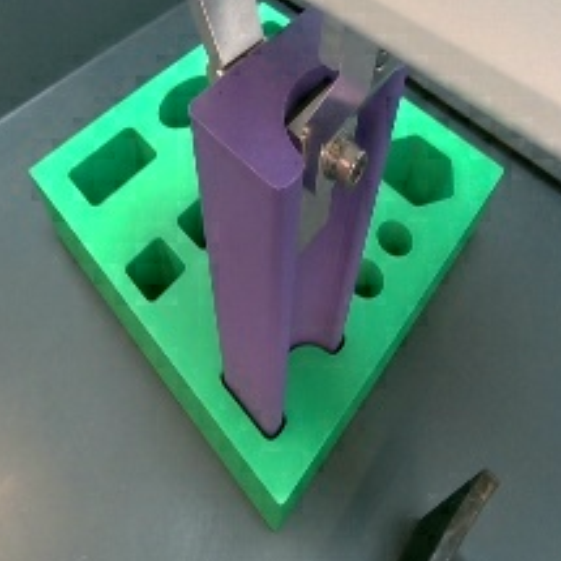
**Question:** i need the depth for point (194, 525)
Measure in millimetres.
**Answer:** 221 millimetres

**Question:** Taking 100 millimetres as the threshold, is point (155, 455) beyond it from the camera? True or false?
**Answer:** true

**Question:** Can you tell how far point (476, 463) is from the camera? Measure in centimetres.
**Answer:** 24.8 centimetres

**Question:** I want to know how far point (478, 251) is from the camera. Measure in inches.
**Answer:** 12.5 inches

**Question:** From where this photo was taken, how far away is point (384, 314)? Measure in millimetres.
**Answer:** 230 millimetres

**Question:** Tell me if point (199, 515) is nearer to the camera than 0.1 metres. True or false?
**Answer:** false

